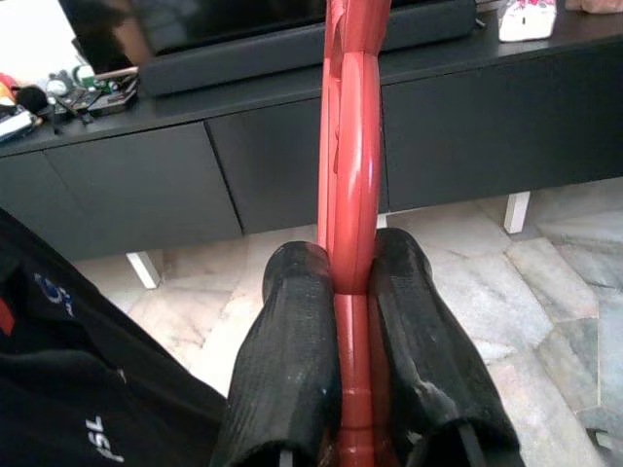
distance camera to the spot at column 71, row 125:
37 inches.
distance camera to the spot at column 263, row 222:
41 inches.
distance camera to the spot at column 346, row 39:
3 inches.
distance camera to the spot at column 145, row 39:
40 inches.
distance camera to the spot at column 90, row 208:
39 inches.
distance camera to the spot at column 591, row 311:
37 inches.
